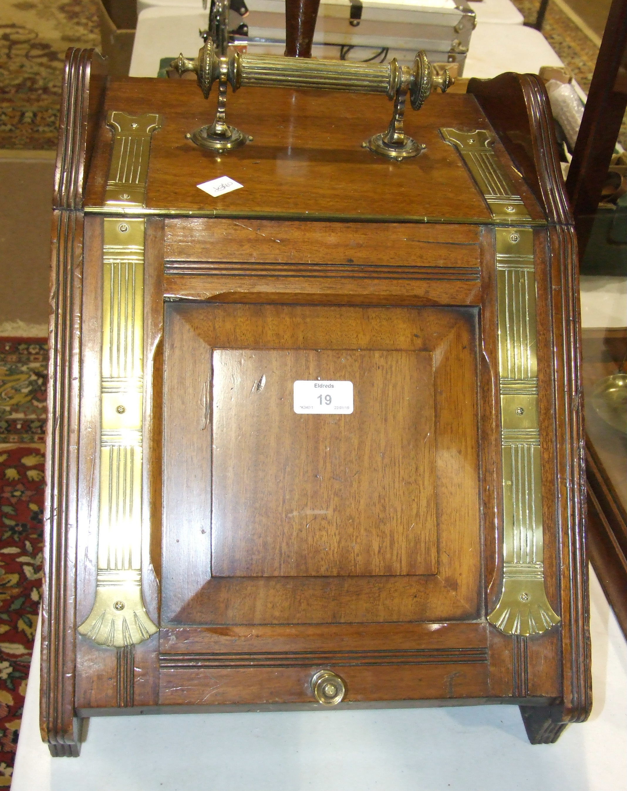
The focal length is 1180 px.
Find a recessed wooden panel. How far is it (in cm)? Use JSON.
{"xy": [199, 464], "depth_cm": 75.6}
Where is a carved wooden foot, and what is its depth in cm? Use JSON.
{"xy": [543, 723], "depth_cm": 78.7}
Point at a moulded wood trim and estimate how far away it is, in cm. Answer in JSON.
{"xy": [63, 492], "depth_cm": 74.0}
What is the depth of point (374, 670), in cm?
75.3
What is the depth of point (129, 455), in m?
0.745
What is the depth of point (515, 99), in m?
0.852
